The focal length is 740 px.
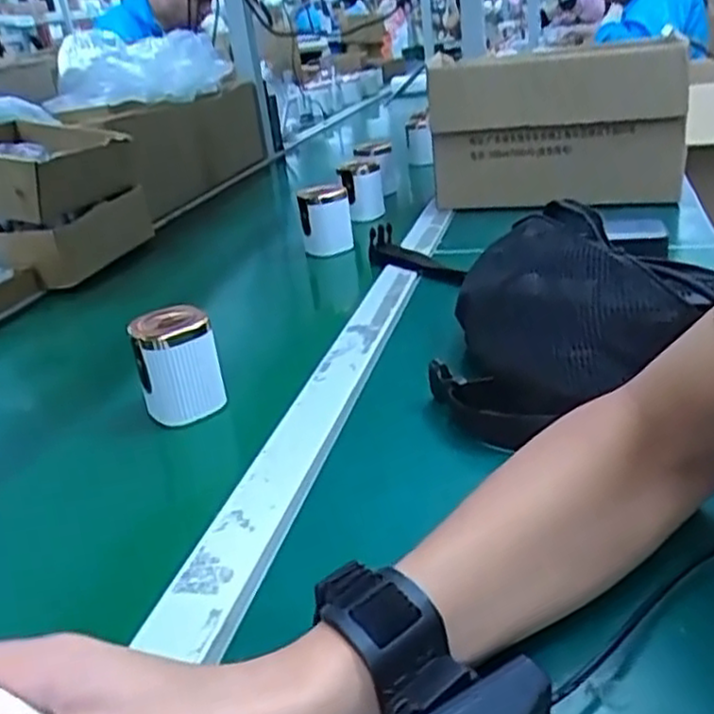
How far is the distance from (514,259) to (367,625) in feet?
1.260

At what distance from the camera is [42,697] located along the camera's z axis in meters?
0.228

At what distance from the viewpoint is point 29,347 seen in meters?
0.772

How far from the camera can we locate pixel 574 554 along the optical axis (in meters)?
0.321

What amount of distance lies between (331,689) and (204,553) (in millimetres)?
167

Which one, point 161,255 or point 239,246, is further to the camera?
point 239,246

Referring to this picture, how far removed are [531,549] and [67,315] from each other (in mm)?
651

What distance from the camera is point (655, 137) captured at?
0.888 metres

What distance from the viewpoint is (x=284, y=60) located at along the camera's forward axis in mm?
2433

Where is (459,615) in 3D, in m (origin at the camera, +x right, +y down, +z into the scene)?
(0.040, 0.102, 0.292)

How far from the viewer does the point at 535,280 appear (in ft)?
1.792

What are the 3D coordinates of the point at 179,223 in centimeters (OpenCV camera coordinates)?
(-27.4, -20.7, 114.5)

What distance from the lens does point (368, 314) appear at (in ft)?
2.217

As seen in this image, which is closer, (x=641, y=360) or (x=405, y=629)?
(x=405, y=629)

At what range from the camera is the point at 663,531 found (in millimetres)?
350

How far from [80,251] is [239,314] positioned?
33.5 cm

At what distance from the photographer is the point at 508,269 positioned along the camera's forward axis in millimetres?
574

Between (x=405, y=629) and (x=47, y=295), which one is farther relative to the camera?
(x=47, y=295)

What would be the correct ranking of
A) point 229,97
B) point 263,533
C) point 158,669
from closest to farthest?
point 158,669
point 263,533
point 229,97

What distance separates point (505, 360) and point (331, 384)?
13.8 centimetres

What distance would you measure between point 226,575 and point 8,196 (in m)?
0.608

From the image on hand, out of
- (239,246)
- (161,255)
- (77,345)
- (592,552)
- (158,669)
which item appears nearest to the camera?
(158,669)

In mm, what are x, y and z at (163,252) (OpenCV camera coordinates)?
(-274, -148, 1049)
